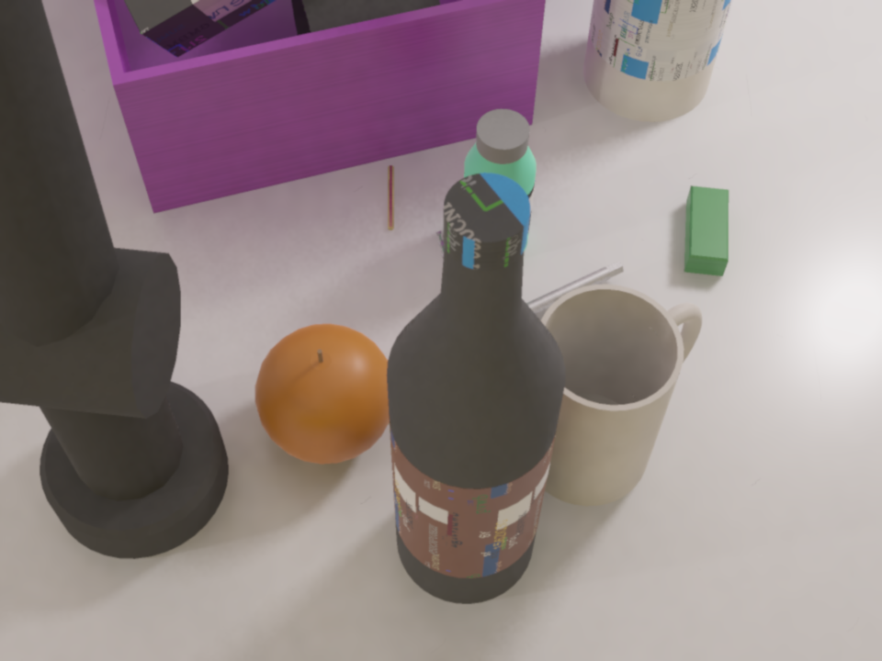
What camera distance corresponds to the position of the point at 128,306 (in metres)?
0.517

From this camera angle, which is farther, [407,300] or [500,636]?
[407,300]

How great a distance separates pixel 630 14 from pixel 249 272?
11.33 inches

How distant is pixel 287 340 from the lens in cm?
67.1

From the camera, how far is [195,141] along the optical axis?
74.9cm

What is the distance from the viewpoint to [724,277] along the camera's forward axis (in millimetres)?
771

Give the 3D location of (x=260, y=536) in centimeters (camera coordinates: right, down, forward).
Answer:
(-10.0, 11.4, 67.8)

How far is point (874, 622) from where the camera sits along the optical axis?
0.655 meters

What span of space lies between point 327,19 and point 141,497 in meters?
0.321

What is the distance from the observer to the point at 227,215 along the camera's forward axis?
793 millimetres

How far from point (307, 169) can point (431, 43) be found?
0.123 metres

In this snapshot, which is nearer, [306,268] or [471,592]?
[471,592]

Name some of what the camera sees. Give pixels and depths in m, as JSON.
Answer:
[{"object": "block", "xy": [706, 230], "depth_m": 0.767}, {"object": "mug", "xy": [613, 368], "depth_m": 0.692}]

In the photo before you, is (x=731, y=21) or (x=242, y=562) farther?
(x=731, y=21)

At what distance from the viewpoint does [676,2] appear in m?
0.745

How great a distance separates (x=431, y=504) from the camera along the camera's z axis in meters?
0.557

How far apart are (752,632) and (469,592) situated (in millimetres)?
153

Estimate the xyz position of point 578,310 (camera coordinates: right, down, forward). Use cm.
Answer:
(7.2, -1.0, 64.1)
